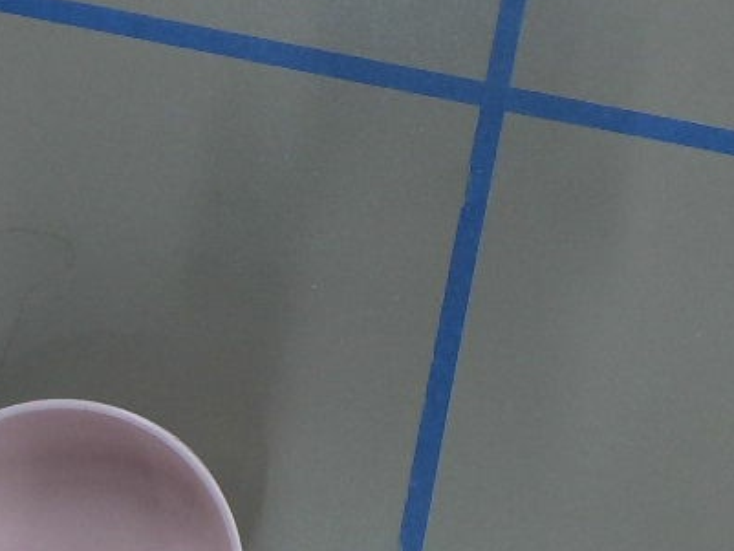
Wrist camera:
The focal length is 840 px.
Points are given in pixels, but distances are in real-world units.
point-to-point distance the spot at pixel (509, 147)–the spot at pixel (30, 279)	20.3 cm.
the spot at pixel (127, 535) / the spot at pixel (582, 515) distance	18.4 cm.
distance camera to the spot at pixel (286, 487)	34.2 cm.
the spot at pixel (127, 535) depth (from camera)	33.5 cm.
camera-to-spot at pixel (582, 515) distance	34.8 cm.
